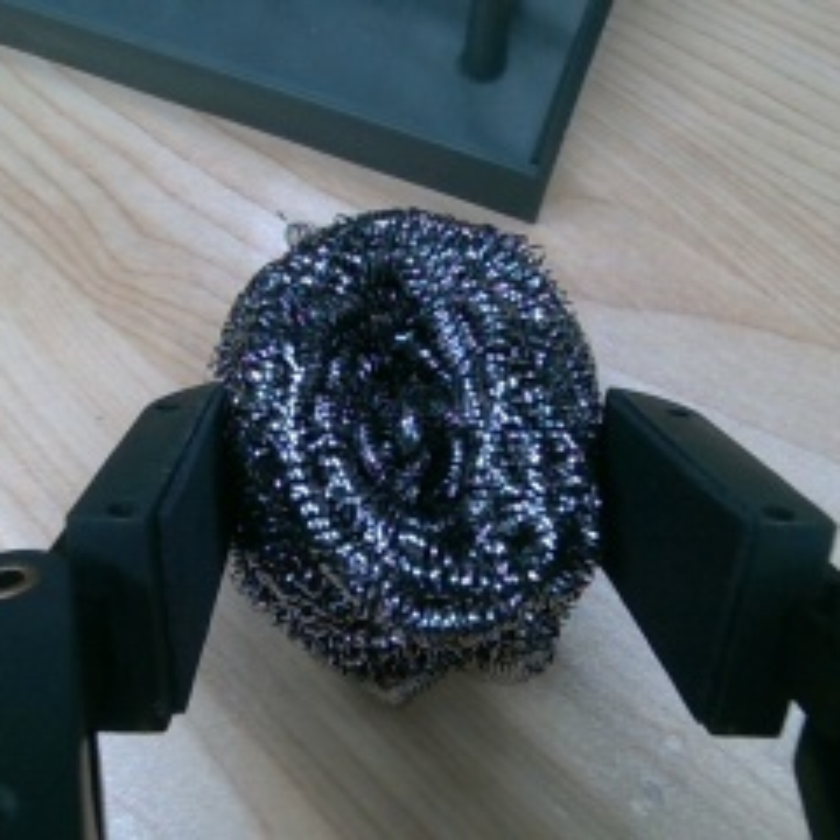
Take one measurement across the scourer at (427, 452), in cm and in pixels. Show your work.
Real size ≈ 4.3 cm
Endpoints: (241, 469), (596, 438)
Size in pixels = √((596 − 241)² + (469 − 438)²) = 356 px
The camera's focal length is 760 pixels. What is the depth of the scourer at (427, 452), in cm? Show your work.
Depth = focal length × real size ÷ size in pixels = 760 × 4.3 ÷ 356 = 9.2 cm
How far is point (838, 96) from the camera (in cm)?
16.4
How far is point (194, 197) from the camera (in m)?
0.159
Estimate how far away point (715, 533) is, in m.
0.074
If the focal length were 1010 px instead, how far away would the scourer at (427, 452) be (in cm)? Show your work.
Depth = focal length × real size ÷ size in pixels = 1010 × 4.3 ÷ 356 = 12.2 cm
